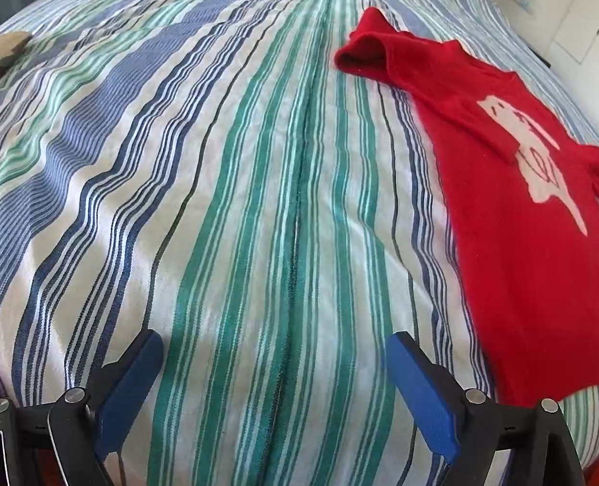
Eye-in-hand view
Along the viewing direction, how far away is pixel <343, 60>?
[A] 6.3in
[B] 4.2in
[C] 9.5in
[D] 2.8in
[C] 9.5in
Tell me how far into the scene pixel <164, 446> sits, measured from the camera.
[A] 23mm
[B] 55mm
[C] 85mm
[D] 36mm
[C] 85mm
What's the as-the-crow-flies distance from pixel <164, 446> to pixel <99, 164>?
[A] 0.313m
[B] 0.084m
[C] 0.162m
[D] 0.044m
[C] 0.162m
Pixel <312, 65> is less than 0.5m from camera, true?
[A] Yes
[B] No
[A] Yes
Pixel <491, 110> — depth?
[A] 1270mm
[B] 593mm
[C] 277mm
[C] 277mm
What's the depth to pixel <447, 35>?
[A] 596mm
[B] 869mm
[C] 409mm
[C] 409mm
